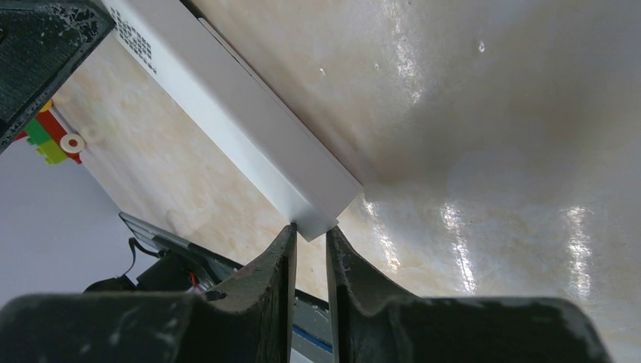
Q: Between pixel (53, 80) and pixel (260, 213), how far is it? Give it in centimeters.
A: 13.2cm.
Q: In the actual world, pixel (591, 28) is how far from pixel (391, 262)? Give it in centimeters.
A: 12.1cm.
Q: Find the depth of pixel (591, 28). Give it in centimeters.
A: 6.6cm.
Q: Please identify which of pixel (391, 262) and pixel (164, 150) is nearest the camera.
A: Pixel (391, 262).
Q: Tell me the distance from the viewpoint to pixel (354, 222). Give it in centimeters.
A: 16.1cm.
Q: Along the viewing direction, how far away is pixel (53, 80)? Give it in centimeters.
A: 13.7cm.
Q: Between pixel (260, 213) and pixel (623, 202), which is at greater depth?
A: Pixel (260, 213).
